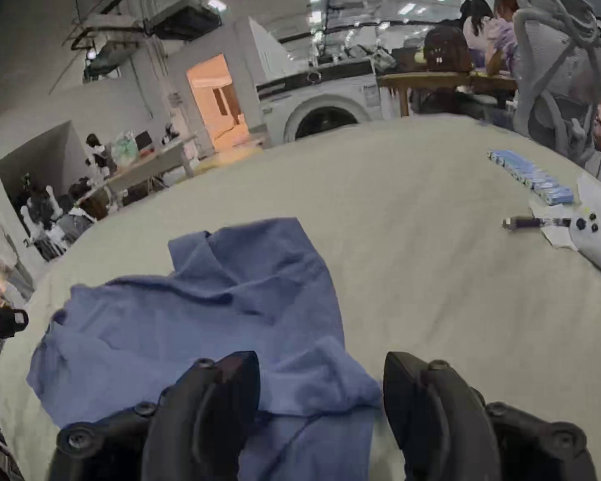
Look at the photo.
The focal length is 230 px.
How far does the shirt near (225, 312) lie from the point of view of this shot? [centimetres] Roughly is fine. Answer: 20cm
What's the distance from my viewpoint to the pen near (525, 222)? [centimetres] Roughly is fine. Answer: 18cm
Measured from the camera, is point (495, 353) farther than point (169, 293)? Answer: no
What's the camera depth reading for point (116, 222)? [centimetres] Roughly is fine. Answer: 82cm
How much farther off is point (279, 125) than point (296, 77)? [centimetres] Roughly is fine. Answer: 15cm
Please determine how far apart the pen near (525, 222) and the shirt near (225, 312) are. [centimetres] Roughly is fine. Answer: 33cm
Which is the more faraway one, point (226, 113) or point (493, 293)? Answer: point (226, 113)
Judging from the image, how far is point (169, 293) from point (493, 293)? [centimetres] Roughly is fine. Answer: 32cm
